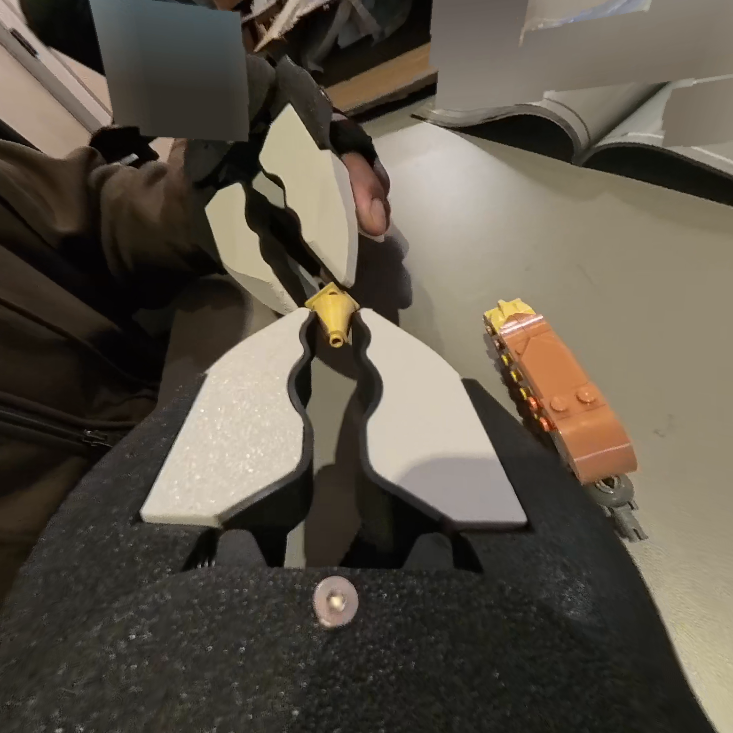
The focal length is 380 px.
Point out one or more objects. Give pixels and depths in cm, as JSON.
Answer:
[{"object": "cone", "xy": [332, 315], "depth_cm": 13.4}, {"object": "brown brick assembly", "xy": [561, 403], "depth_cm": 12.4}, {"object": "open booklet", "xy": [617, 139], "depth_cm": 20.2}]

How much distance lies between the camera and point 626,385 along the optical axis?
0.546 feet

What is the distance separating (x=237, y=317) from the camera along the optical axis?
29.4 cm

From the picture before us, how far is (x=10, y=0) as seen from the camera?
2.03 metres

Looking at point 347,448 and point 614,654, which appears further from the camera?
point 347,448

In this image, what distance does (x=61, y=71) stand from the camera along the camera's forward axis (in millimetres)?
2247

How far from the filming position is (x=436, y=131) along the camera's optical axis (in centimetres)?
30.8

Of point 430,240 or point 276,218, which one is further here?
point 430,240

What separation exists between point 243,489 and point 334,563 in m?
0.13

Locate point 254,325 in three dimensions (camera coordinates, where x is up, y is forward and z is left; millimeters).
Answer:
(32, 281, 87)

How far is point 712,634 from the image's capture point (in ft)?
0.42

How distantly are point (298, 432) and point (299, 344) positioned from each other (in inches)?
1.29

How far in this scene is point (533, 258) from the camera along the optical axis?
212mm

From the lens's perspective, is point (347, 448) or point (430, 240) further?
point (430, 240)

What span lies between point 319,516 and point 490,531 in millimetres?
138

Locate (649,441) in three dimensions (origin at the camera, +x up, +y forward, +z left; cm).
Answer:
(-2.7, 15.5, -10.5)

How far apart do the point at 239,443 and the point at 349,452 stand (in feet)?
0.42

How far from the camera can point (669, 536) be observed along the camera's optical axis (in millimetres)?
141
